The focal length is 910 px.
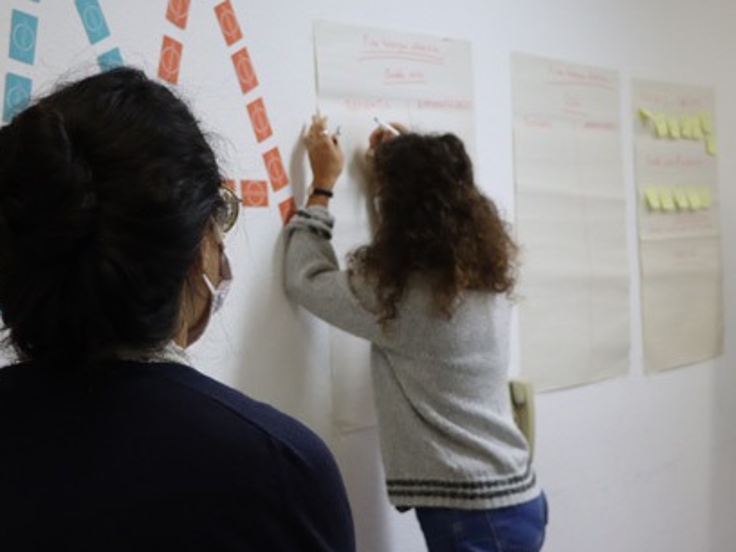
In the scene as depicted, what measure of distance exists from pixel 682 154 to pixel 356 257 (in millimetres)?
1578

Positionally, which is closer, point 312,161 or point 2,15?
point 2,15

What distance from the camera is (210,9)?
5.63 feet

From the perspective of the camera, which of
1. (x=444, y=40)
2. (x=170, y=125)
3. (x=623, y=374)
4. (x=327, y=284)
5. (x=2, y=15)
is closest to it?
(x=170, y=125)

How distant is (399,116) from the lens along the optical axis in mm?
2070

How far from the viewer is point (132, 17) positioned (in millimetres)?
1602

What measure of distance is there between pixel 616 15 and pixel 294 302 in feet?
4.88

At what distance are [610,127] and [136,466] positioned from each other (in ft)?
7.24

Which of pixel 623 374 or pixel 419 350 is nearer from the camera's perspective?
pixel 419 350

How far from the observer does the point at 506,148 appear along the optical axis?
234 centimetres

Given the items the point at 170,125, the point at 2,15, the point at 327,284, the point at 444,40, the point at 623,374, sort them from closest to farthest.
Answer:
the point at 170,125
the point at 2,15
the point at 327,284
the point at 444,40
the point at 623,374

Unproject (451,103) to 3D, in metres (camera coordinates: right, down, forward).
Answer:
(0.20, -0.41, 2.19)

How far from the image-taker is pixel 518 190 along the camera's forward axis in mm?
2373

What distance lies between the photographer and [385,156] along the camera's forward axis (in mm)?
1876

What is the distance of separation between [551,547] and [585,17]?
1.48 m

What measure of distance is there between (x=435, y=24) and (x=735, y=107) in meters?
1.55

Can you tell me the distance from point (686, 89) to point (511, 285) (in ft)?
4.90

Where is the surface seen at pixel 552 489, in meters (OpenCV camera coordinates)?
(0.49, 0.57, 2.48)

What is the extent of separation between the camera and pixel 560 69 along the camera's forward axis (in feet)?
8.21

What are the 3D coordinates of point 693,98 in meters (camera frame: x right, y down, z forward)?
(1.07, -0.59, 3.03)

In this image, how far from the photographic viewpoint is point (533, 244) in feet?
7.94

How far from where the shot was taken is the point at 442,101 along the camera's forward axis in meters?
2.16

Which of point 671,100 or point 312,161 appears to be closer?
point 312,161
